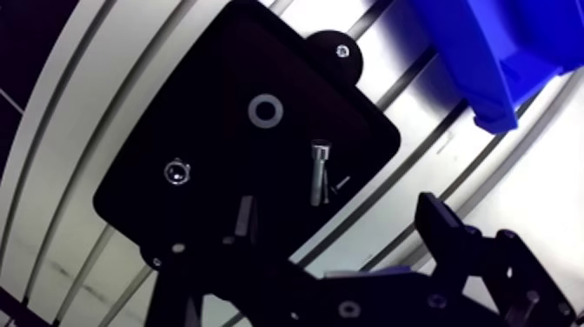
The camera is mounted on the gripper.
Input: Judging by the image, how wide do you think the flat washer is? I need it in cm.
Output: 2.4 cm.
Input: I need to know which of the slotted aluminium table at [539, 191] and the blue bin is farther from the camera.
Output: The slotted aluminium table.
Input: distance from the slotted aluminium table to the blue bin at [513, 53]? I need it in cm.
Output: 13.8 cm.
